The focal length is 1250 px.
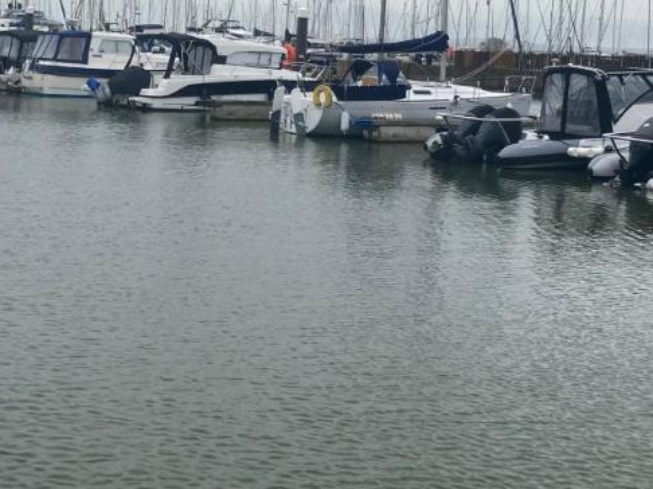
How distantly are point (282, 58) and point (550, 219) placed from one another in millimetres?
26158

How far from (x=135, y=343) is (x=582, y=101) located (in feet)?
75.0

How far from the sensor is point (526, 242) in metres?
20.7

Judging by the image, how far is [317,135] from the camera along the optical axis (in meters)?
37.7

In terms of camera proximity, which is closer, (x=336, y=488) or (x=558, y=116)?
(x=336, y=488)

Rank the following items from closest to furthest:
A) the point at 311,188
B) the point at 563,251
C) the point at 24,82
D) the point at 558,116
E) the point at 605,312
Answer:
the point at 605,312, the point at 563,251, the point at 311,188, the point at 558,116, the point at 24,82

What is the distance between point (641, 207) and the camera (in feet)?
84.9

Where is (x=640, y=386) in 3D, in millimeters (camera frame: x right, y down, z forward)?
(2939, 1313, 12021)

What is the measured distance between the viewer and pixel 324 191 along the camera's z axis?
25822 mm

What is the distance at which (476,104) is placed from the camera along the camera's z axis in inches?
1395

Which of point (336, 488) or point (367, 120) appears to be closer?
point (336, 488)

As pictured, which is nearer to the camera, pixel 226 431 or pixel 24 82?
pixel 226 431

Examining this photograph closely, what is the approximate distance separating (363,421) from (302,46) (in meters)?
42.5

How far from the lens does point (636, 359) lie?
13.1m

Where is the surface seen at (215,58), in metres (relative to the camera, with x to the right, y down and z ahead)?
(-4.22, -7.09, 47.01)

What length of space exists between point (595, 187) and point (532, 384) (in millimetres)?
18016

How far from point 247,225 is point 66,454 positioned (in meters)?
11.6

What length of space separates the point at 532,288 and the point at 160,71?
3669 centimetres

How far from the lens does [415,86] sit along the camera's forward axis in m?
40.4

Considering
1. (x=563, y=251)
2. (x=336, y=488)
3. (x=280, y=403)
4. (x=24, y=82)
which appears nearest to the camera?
(x=336, y=488)

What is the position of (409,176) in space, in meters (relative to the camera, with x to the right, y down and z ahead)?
(1.95, -1.62, 29.65)

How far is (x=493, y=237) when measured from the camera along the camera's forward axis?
21.1 m

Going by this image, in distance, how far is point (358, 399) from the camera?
35.9 ft
